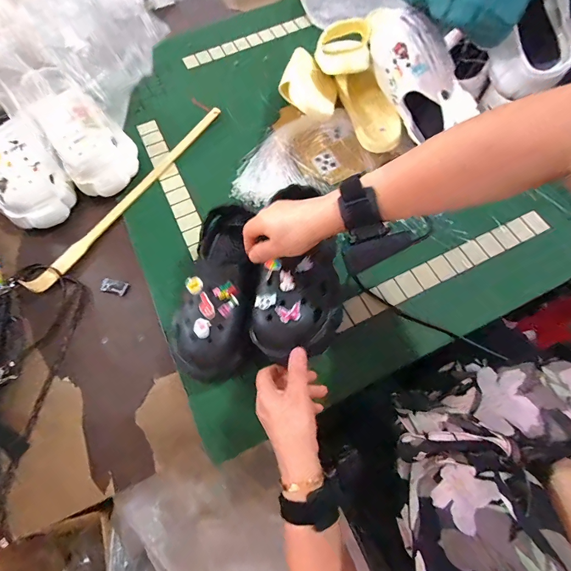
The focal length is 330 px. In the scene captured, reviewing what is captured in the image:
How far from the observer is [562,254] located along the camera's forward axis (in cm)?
53.1

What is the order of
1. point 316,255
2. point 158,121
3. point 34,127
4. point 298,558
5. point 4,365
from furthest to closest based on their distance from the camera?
point 158,121 → point 34,127 → point 4,365 → point 316,255 → point 298,558

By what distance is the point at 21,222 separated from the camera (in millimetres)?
552

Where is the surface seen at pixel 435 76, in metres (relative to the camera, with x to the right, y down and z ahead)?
(0.230, -0.321, 0.504)

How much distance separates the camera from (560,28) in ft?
1.585

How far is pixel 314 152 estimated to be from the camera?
60.9 cm

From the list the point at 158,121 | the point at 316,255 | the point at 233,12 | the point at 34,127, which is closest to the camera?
the point at 316,255

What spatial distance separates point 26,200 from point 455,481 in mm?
683

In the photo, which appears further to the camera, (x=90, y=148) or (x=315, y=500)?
(x=90, y=148)

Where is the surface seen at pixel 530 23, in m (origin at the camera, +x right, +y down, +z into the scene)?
(0.363, -0.388, 0.488)

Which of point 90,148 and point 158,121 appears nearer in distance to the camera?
point 90,148

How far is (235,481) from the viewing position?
0.720 meters

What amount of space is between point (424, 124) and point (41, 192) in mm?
631

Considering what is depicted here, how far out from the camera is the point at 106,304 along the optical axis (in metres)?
0.520

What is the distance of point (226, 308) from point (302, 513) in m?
0.236

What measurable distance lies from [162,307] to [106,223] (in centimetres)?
19.6

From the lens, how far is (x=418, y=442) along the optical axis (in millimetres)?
340

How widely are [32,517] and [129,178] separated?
51.8cm

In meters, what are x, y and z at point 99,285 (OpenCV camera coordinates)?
(-0.300, 0.000, 0.531)

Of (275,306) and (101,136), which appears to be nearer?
(275,306)

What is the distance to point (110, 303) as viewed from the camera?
0.520m

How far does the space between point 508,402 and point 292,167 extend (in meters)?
0.471

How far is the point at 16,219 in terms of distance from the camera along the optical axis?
0.549 meters
